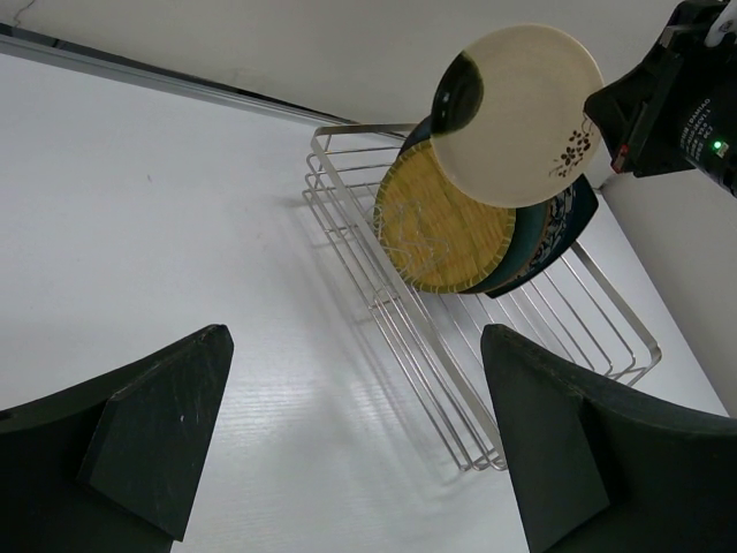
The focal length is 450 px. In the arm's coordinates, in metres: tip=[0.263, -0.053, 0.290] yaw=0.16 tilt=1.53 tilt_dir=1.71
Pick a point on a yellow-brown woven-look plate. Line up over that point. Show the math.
Yellow-brown woven-look plate: at (443, 239)
Where the gripper would land: (218, 497)
Error right in the image ≈ 0.188 m
Error up in the image ≈ 0.273 m
Image right, in the arm's axes = (cos(yaw), sin(yaw)) = (cos(0.16), sin(0.16)) = (0.987, 0.159)
Image up, in the arm's axes = (-sin(yaw), cos(yaw)) = (-0.159, 0.987)
Move = error right × image right + error up × image up = 0.188 × (0.987, 0.159) + 0.273 × (-0.159, 0.987) = (0.142, 0.299) m
Target = tip + move = (0.263, -0.053) + (0.142, 0.299) = (0.405, 0.246) m
Length of the move = √(0.142² + 0.299²) = 0.331 m
Lined up before the move (within 0.02 m)? 0.331 ≥ 0.02, so no
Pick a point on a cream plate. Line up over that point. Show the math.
Cream plate: at (515, 138)
Where the gripper would land: (218, 497)
Error right in the image ≈ 0.167 m
Error up in the image ≈ 0.258 m
Image right, in the arm's axes = (cos(yaw), sin(yaw)) = (cos(0.16), sin(0.16)) = (0.987, 0.159)
Image up, in the arm's axes = (-sin(yaw), cos(yaw)) = (-0.159, 0.987)
Move = error right × image right + error up × image up = 0.167 × (0.987, 0.159) + 0.258 × (-0.159, 0.987) = (0.124, 0.281) m
Target = tip + move = (0.263, -0.053) + (0.124, 0.281) = (0.387, 0.228) m
Length of the move = √(0.124² + 0.281²) = 0.307 m
Lined up before the move (within 0.02 m)? 0.307 ≥ 0.02, so no
